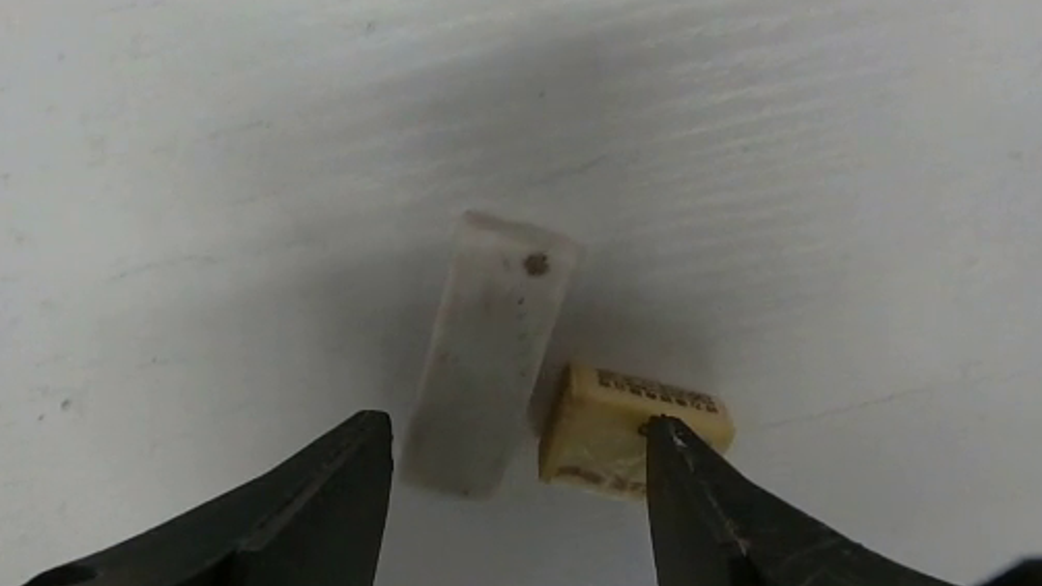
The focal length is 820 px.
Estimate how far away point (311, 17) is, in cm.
12.8
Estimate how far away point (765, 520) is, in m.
0.093
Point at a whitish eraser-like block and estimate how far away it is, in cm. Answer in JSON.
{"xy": [510, 272], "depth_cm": 14.4}
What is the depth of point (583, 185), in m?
0.141
